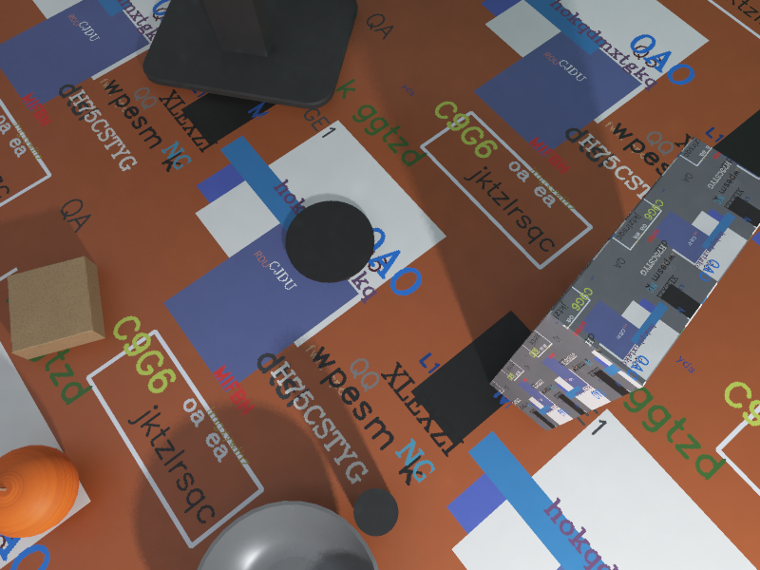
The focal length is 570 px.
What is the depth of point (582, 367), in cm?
34.6
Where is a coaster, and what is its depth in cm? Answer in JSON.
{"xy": [330, 241], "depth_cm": 56.3}
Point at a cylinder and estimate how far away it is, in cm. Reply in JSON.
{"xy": [375, 512], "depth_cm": 41.9}
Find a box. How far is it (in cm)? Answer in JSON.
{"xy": [55, 308], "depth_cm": 51.8}
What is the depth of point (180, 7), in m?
0.67
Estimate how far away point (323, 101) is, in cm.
61.9
